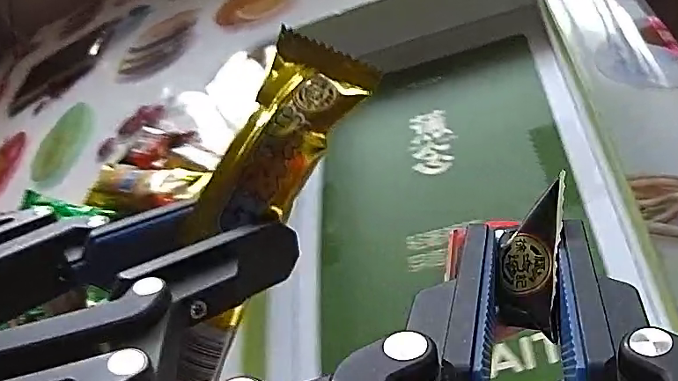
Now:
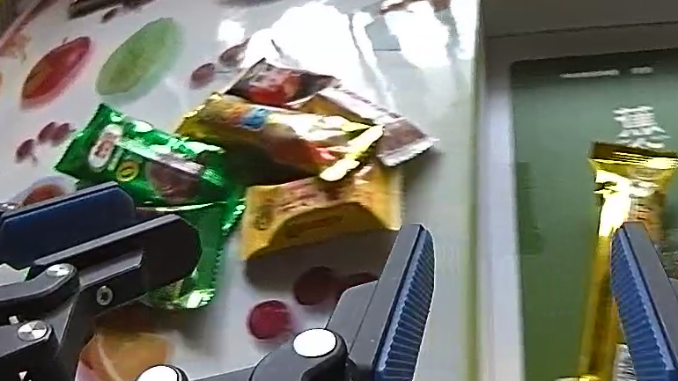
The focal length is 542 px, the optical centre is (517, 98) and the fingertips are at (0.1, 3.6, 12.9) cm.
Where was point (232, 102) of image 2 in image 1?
[116, 170]
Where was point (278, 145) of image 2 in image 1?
[141, 201]
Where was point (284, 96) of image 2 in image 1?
[157, 157]
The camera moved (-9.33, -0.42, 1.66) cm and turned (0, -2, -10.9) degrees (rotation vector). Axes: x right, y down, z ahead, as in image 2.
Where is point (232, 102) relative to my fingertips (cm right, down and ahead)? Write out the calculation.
Same point in image 1: (116, 170)
Lens distortion: too large to triangulate
Estimated depth: about 26.2 cm
Right of the camera: about -15.3 cm
Down from the camera: about 0.2 cm
Offset = (right, down, depth) - fingertips = (-15.3, 0.2, 26.2) - (0.1, 3.6, 12.9) = (-15.4, -3.4, 13.3) cm
If I closed now, would that point be between the fingertips? no
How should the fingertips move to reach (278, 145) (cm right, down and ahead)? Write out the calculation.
Same point in image 1: (141, 201)
Lens distortion: too large to triangulate
Estimated depth: about 23.0 cm
Right of the camera: about -10.9 cm
Down from the camera: about 2.1 cm
Offset = (right, down, depth) - fingertips = (-10.9, 2.1, 23.0) - (0.1, 3.6, 12.9) = (-11.0, -1.5, 10.1) cm
If I closed now, would that point be between the fingertips? no
